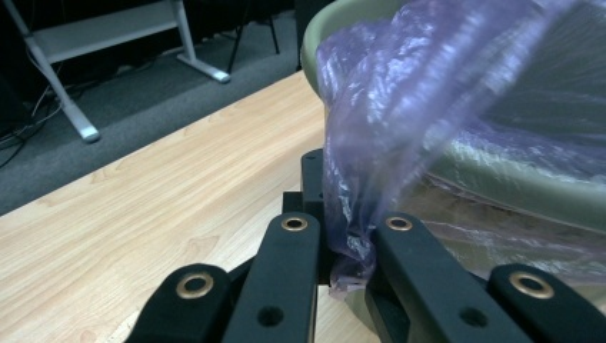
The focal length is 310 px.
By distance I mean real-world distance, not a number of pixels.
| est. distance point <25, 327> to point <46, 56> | 1.67 m. |
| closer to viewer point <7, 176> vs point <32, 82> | Point <7, 176>. |
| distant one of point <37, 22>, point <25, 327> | Point <37, 22>. |
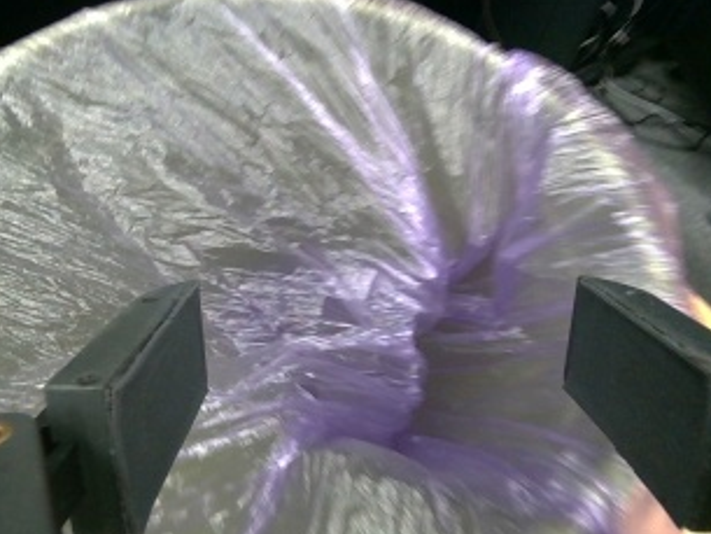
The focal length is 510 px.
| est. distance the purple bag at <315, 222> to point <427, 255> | 0.04 m. |
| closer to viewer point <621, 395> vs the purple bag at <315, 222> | Point <621, 395>. |
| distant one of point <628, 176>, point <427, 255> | Point <427, 255>. |
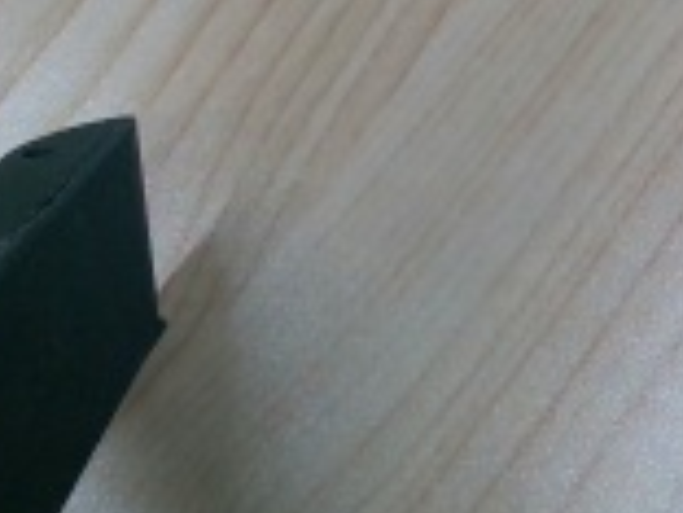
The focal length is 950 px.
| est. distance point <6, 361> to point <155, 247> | 0.04 m. |
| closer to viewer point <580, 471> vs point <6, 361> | Point <6, 361>. |
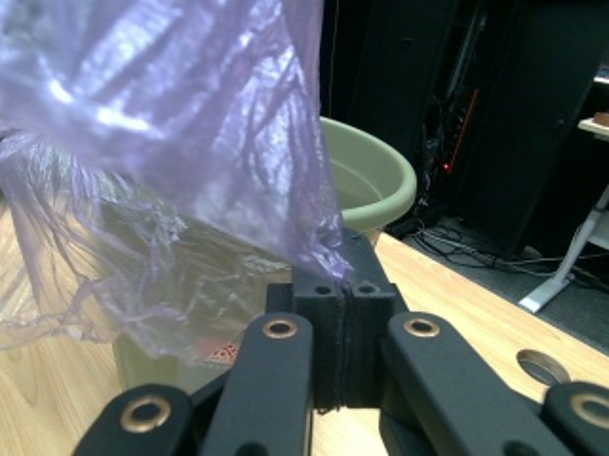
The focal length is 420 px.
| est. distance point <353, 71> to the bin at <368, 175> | 1.44 m. |
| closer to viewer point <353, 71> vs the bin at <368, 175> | The bin at <368, 175>. |
